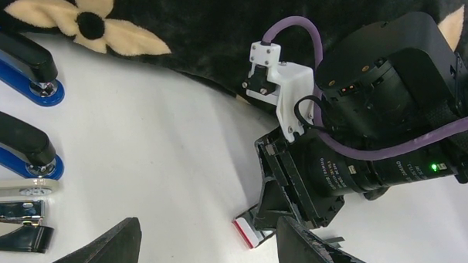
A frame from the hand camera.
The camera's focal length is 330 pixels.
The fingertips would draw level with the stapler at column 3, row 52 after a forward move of 0.223 m.
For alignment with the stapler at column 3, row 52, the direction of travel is left.
